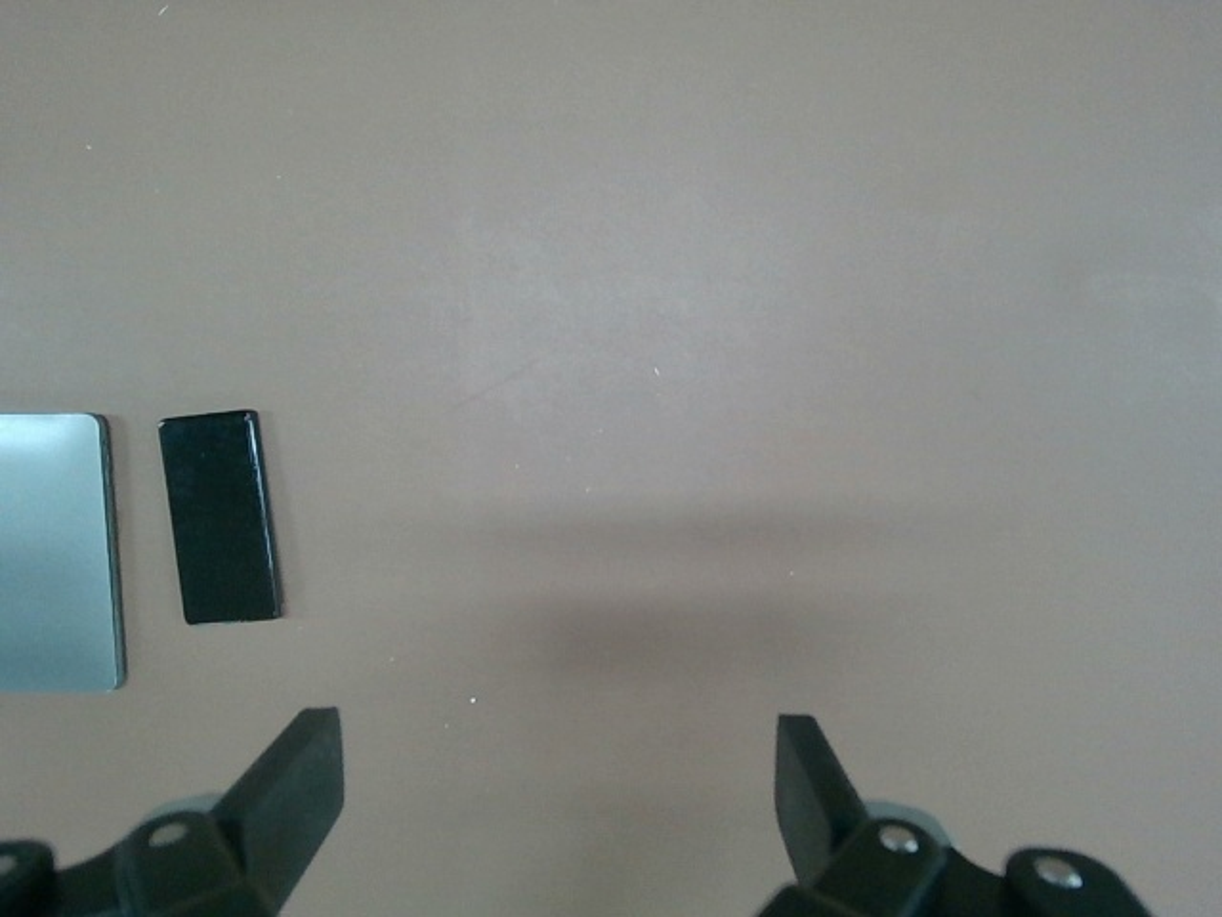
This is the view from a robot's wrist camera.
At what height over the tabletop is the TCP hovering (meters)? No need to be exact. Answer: I'd estimate 0.38 metres.
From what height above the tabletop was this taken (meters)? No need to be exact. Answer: The camera is at 0.54 metres.
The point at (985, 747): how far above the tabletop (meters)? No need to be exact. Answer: It's 0.00 metres up.
